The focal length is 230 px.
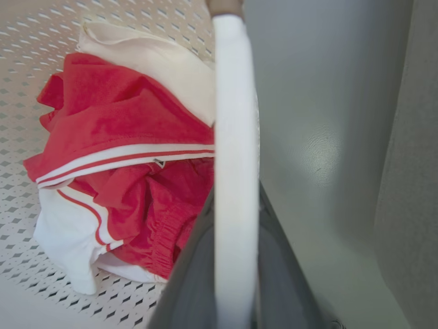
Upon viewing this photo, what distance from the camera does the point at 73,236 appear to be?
0.173 meters

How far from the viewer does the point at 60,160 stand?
139 mm

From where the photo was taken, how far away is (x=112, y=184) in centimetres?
14.3

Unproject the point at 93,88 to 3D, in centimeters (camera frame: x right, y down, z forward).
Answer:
(-8.4, -5.1, 15.1)

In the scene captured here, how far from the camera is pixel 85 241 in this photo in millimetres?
173

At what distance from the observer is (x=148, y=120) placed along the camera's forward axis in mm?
144

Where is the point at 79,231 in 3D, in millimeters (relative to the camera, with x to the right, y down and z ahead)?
(-107, 51, 173)

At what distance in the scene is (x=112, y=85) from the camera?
0.499ft

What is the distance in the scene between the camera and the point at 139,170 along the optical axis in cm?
14.4

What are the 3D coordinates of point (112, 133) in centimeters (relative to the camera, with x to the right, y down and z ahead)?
(-6.3, -1.8, 13.5)

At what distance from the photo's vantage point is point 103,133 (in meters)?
0.134

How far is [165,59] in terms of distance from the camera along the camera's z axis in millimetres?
161
